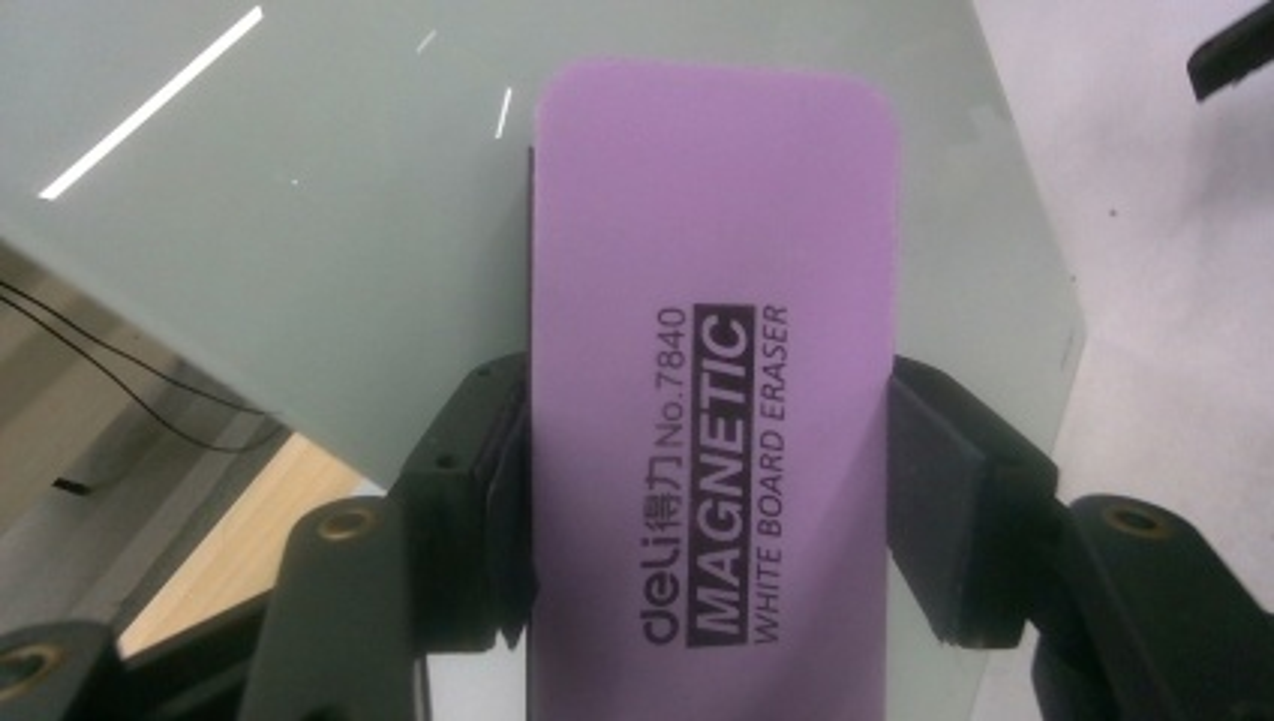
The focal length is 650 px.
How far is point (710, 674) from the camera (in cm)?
7.7
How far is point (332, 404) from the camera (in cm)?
9.4
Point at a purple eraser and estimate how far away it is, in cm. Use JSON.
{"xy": [719, 172], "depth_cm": 8.1}
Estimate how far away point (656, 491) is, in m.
0.078
